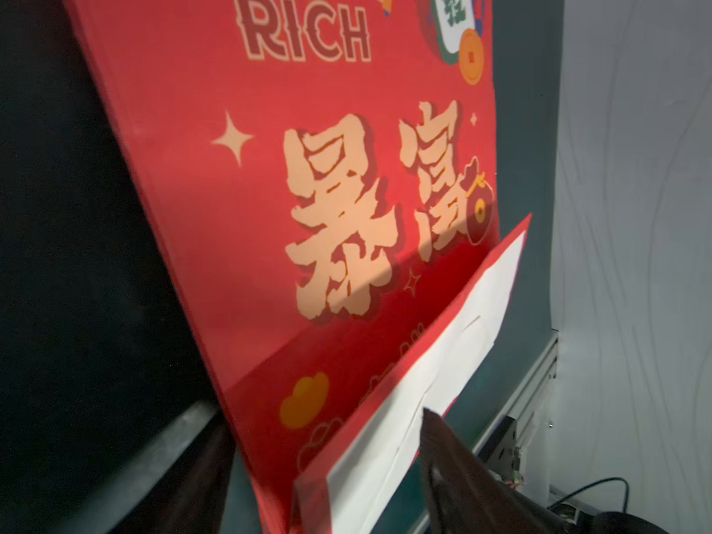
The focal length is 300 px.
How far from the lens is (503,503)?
0.07 m

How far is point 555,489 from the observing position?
55.9cm

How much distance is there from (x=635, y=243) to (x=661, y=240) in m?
0.02

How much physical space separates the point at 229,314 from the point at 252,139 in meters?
0.05

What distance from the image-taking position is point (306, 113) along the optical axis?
0.10 meters

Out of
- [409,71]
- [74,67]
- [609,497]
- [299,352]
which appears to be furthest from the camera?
[609,497]

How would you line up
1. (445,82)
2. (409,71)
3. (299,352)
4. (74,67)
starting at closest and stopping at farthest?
(74,67) → (299,352) → (409,71) → (445,82)

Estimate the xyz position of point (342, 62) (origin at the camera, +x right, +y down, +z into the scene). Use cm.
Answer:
(-0.5, -6.9, 10.6)

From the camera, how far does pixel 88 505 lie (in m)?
0.08

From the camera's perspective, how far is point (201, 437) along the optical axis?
77 millimetres

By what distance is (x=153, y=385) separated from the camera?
0.295 ft

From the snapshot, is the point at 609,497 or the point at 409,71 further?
the point at 609,497

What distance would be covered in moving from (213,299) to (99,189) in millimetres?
41

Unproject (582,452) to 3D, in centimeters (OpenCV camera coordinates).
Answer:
(35.2, 27.2, 52.0)

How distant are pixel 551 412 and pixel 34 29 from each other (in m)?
0.67

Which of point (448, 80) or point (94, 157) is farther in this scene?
point (448, 80)

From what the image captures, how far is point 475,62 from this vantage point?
7.13 inches

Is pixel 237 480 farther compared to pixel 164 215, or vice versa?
pixel 237 480

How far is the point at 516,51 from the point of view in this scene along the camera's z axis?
0.27 metres

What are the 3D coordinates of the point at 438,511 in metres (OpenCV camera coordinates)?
(0.022, 0.063, 0.088)

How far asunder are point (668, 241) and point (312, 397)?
0.48 metres

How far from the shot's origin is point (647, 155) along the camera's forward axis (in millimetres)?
387

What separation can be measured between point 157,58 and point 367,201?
82 mm
